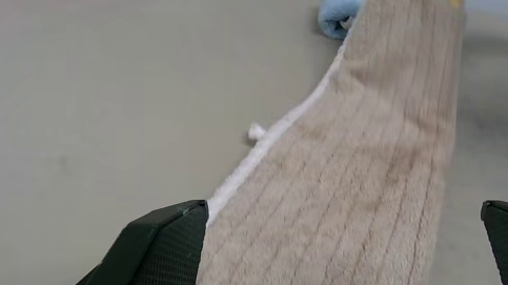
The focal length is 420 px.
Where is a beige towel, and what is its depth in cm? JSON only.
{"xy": [319, 247], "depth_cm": 19.9}
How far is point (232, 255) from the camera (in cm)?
18.9
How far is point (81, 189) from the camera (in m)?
0.225
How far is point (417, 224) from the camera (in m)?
0.219
